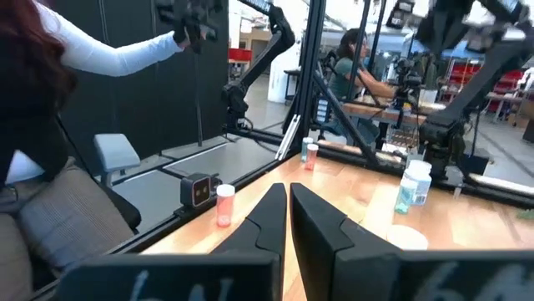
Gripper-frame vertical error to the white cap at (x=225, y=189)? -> Down 14.4 cm
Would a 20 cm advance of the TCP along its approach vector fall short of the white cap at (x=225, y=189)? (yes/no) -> yes
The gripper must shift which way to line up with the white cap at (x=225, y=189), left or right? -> Left!
